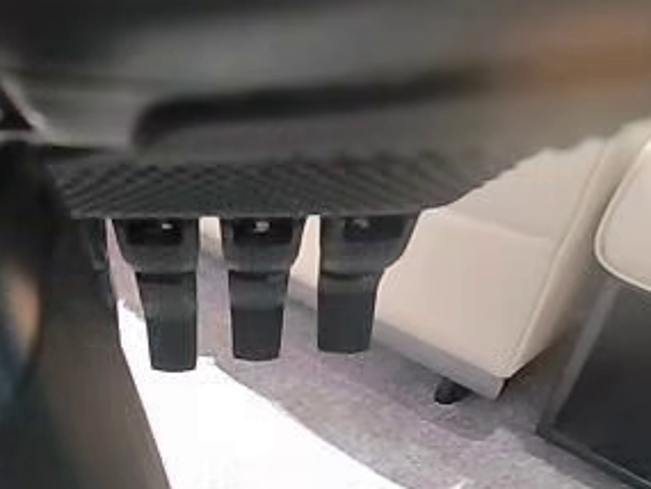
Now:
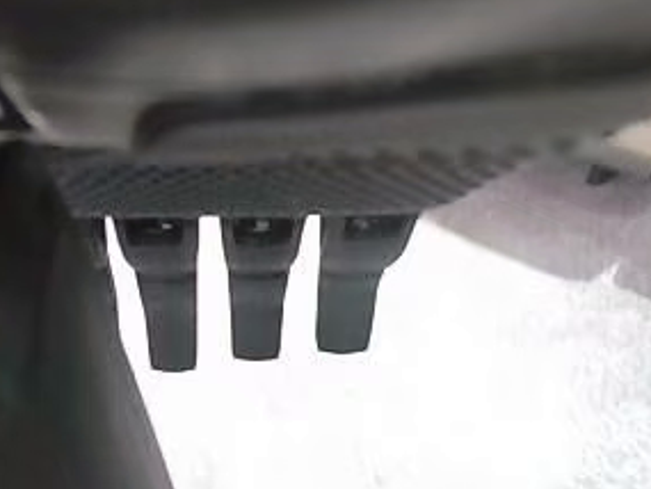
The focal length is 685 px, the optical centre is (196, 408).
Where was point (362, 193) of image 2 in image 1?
on the gripper
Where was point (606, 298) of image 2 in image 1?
out of view
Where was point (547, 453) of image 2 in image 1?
out of view
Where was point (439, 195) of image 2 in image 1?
on the gripper
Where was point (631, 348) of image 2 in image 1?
out of view
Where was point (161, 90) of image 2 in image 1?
on the gripper
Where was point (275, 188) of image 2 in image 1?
on the gripper
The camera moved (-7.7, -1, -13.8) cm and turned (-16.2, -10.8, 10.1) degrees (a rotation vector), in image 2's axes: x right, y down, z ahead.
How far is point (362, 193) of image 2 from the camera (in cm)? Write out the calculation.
In image 1: it moves with the camera, so can't triangulate
Depth: about 8.3 cm
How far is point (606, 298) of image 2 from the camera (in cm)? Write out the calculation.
In image 1: out of view, so can't triangulate
Depth: about 71.2 cm
